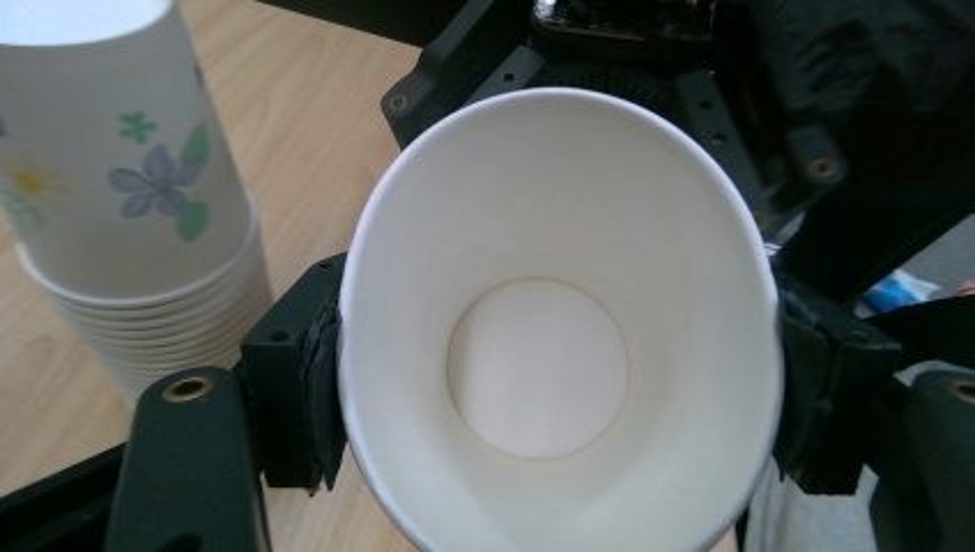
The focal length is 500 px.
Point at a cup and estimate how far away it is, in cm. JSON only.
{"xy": [553, 334], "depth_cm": 13.2}
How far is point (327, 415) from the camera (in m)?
0.077
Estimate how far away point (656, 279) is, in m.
0.103
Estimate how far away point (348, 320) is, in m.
0.080
